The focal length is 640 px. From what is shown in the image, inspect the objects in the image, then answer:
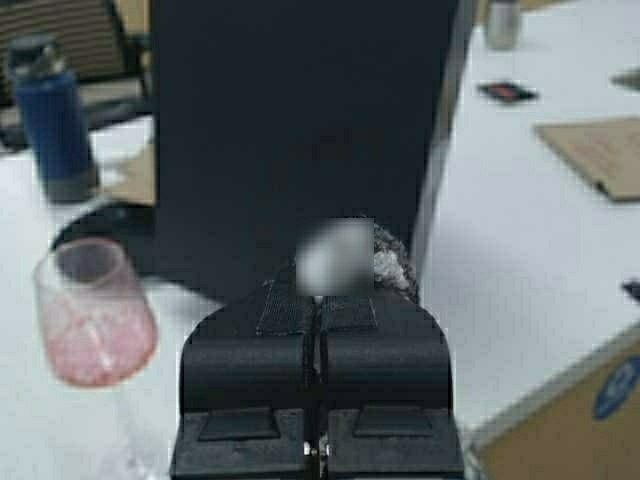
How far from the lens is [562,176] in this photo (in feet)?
3.08

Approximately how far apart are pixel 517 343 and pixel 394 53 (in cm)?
32.9

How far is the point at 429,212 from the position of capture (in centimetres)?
57.2

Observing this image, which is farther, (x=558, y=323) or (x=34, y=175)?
(x=34, y=175)

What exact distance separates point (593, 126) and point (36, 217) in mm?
872

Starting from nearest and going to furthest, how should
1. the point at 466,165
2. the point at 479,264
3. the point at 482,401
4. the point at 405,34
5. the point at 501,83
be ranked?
the point at 405,34, the point at 482,401, the point at 479,264, the point at 466,165, the point at 501,83

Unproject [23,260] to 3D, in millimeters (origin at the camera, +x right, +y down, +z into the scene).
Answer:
(-416, 43, 818)

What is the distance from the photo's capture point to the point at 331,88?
0.51 meters

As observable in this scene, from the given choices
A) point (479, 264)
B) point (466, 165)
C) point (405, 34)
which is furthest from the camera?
point (466, 165)

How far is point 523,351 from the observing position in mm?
636

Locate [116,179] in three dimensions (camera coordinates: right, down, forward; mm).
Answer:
(-361, -73, 994)

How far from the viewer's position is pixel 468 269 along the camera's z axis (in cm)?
75.4

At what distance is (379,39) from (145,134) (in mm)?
757

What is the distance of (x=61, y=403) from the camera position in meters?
0.60

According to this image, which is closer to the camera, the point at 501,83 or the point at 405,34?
the point at 405,34

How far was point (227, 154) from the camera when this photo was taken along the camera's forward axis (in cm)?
58.1

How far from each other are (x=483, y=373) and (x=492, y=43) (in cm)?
101.7

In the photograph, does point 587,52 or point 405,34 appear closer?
point 405,34

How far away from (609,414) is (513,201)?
298 mm

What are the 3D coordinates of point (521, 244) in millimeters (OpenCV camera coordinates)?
(210, 22, 793)

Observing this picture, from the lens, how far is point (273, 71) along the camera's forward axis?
0.53 metres

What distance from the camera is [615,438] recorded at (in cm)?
85.1

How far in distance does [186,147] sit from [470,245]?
0.37 metres
